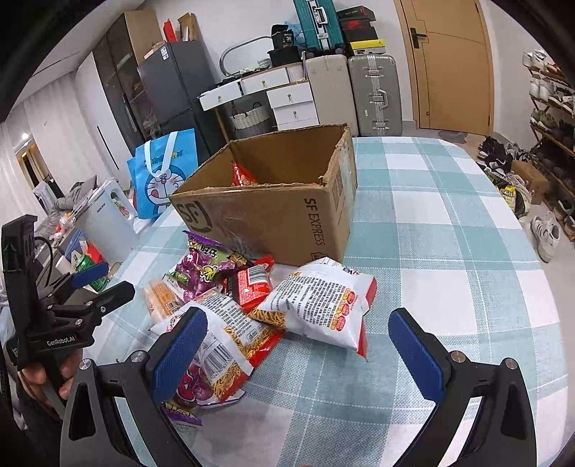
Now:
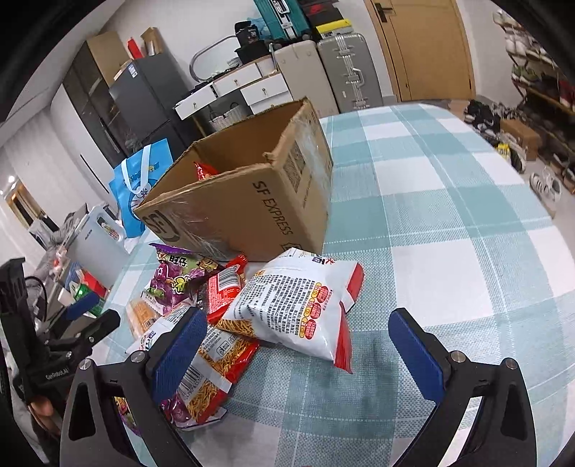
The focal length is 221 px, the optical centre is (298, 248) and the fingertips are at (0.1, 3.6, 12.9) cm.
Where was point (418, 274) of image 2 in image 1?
[421, 293]
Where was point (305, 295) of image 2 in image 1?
[337, 296]
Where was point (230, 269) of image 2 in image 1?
[259, 267]
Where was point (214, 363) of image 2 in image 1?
[243, 347]
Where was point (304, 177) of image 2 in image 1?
[341, 198]
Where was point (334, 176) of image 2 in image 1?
[356, 198]
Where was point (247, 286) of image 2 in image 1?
[284, 283]
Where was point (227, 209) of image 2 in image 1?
[272, 215]
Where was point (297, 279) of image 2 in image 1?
[331, 283]
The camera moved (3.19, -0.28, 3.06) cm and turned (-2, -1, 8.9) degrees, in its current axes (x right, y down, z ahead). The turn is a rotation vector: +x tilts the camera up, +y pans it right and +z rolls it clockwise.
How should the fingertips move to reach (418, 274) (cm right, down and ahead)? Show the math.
Same point in image 1: (421, 293)
Lens distortion: too large to triangulate
Estimated depth: about 16.3 cm
Right of the camera: about 10.0 cm
Down from the camera: about 2.1 cm
Offset = (right, down, depth) - fingertips = (10.0, 2.1, 16.3) - (0.1, 3.6, 12.9) = (9.9, -1.5, 3.4) cm
Would the fingertips close on that exact spot? no
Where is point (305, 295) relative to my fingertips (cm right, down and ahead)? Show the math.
Same point in image 1: (337, 296)
Lens distortion: small
Without the rotation = (337, 296) rotated by (2, 1, -8.9) degrees = (347, 281)
Shift in x = 347 - 305 = 42 px
Pixels from centre = 347 - 298 = 49 px
Depth = (focal length * move right - pixels from centre * move ahead) / shift = (221 * 3.19 - 49 * 3.06) / 42 = (704.99 - 149.94) / 42 = 555.05 / 42 = 13.2 cm
Right of the camera = (x - centre x) * depth / focal length = (305 - 298) * 13.2 / 221 = 0.4 cm
Down from the camera = (y - centre y) * depth / focal length = (295 - 248) * 13.2 / 221 = 2.8 cm
Offset = (right, down, depth) - fingertips = (0.4, 2.8, 13.2) - (0.1, 3.6, 12.9) = (0.3, -0.8, 0.3) cm
Would the fingertips close on that exact spot? yes
